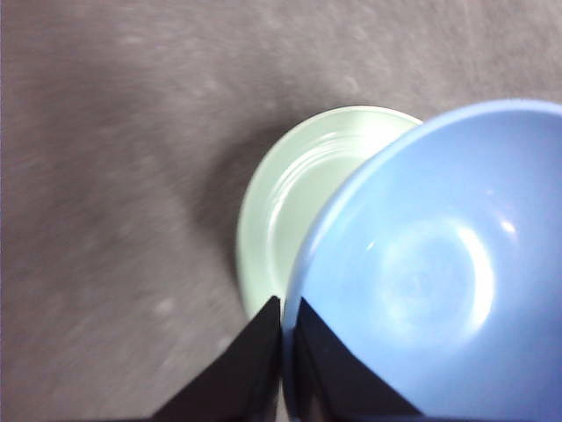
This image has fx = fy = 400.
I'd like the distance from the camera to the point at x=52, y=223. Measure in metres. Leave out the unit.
0.23
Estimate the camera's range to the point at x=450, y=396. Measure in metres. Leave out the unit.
0.16
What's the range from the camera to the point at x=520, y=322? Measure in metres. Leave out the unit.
0.16
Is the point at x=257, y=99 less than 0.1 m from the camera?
no
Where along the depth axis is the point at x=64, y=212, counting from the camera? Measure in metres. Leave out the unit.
0.23
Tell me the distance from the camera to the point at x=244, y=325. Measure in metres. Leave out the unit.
0.25
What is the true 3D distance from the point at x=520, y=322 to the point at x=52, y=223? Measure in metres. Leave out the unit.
0.24
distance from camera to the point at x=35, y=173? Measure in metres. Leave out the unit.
0.23
